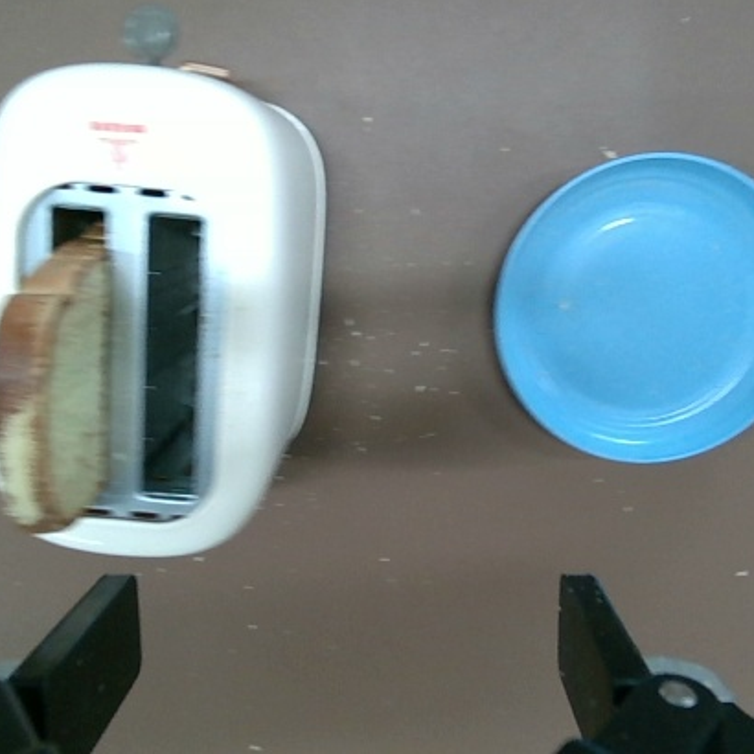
[request] What depth would a depth sensor at the camera report for the bread slice?
[reply] about 0.249 meters
[request] The bread slice right of the gripper?
[reply] no
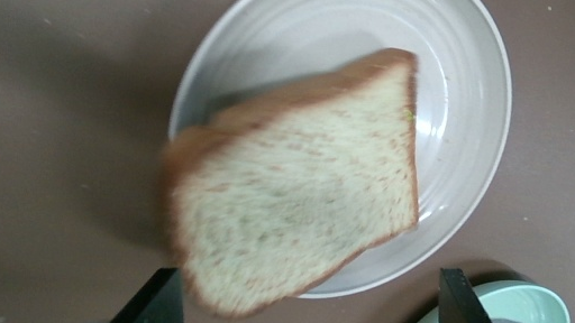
[request] What depth would a depth sensor at the camera report for the slice?
[reply] about 0.203 meters
